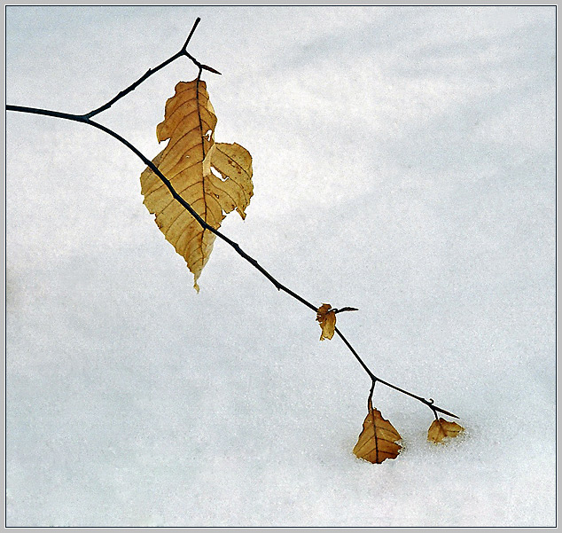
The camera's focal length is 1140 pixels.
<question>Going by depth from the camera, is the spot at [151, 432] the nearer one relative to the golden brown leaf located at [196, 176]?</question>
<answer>no</answer>
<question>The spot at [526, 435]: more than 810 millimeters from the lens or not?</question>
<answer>no</answer>
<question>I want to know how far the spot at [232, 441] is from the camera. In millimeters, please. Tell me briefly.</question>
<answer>About 586 millimeters.</answer>
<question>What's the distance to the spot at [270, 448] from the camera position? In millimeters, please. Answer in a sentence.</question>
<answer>It's roughly 581 millimeters from the lens.</answer>
